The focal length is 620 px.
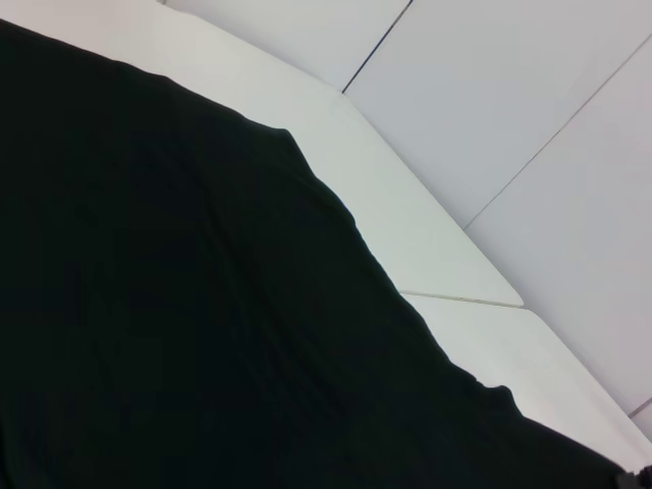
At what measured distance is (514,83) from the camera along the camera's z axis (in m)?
1.060

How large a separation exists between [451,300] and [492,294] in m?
0.149

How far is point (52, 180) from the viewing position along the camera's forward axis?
440 mm

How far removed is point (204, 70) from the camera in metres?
0.822

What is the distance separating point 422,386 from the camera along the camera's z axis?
0.552 meters

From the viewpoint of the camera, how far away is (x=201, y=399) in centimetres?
37.1

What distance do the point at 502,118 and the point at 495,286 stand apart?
307mm

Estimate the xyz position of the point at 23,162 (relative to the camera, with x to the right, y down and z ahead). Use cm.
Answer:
(-20.4, -6.0, 43.5)

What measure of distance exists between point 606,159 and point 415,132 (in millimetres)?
344

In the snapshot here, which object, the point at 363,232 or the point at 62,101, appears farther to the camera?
the point at 363,232

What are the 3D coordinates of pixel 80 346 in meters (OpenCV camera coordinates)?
(-0.130, 0.054, 0.343)

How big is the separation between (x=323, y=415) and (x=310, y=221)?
0.274 m

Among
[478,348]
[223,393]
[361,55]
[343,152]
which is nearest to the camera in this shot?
[223,393]

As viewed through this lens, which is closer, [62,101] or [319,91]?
[62,101]

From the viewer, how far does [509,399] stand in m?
0.640

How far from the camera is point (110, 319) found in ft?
1.226

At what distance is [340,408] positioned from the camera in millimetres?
453

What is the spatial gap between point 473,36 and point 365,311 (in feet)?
2.348

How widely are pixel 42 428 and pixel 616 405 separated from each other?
0.834 meters

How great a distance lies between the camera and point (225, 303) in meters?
0.460

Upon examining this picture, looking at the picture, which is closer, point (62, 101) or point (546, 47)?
point (62, 101)

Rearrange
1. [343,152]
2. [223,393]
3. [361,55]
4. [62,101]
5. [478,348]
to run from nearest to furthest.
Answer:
[223,393] < [62,101] < [478,348] < [343,152] < [361,55]

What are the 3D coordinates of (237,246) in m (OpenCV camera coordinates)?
(-0.070, -0.002, 0.533)
